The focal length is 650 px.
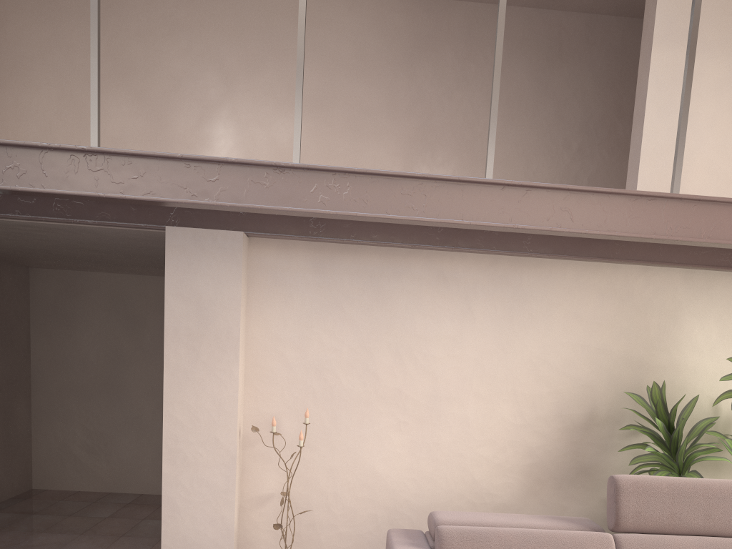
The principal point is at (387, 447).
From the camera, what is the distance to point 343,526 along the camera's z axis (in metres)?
3.83

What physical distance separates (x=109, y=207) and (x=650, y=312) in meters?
3.08

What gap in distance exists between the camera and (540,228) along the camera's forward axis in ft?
9.62

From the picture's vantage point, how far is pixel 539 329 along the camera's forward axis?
12.3 feet

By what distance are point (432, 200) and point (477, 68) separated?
3.07 meters

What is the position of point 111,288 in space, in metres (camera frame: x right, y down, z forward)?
(-2.51, -1.44, 5.87)

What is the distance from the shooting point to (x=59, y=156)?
9.21 feet

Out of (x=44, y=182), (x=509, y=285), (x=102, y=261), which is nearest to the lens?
(x=44, y=182)

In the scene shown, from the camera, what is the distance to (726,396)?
346 cm

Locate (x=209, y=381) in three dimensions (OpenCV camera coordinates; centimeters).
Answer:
(-96, -36, 349)

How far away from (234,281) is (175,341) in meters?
0.45

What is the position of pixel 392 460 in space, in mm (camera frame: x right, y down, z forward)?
(24, 72, 3792)

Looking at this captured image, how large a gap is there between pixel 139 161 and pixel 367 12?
331 cm

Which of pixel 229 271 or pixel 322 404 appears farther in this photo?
pixel 322 404

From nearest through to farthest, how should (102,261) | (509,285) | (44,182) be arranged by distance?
(44,182) → (509,285) → (102,261)

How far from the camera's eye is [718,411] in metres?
3.86

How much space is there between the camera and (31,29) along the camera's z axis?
5004 mm

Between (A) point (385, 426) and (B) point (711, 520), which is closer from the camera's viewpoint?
(B) point (711, 520)

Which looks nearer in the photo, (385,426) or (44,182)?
(44,182)

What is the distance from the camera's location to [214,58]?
5106 millimetres

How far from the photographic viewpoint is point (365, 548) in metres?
3.86

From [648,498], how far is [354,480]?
1.62 meters

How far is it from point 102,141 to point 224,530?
11.6 ft
